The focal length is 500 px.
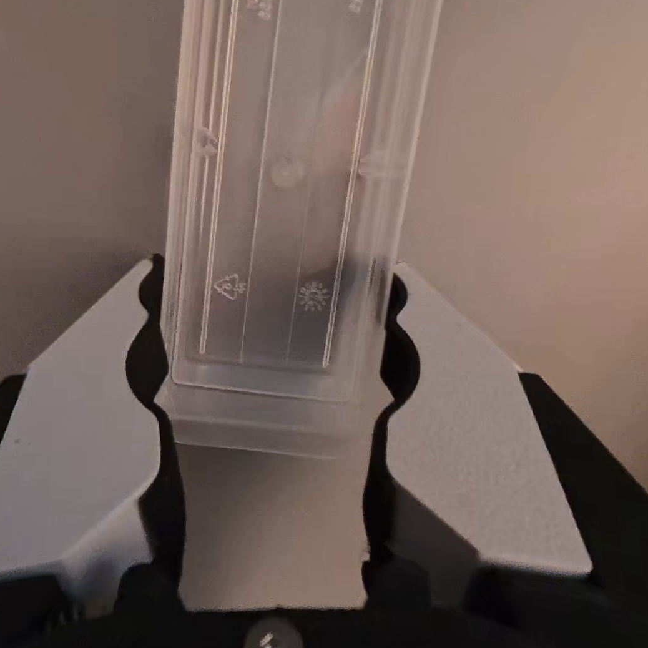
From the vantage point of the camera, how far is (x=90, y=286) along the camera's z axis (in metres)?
0.152

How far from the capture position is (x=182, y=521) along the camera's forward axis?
0.562 ft

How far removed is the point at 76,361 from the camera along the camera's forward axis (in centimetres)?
9.1

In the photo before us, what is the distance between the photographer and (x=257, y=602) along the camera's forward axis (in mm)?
188

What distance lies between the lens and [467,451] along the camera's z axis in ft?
0.261

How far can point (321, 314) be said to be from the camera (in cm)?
16.3

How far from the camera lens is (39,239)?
146 mm

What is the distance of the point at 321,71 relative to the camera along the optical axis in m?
0.144

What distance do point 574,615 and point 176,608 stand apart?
0.147ft

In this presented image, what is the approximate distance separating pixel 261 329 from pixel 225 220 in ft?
0.119

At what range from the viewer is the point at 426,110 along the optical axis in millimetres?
151

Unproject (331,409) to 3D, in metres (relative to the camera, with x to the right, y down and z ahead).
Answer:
(0.001, 0.028, 0.170)

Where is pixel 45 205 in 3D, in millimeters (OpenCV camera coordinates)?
(-85, -36, 144)

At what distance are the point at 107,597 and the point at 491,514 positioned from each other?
53mm

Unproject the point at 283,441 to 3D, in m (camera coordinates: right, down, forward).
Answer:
(-0.015, 0.039, 0.169)
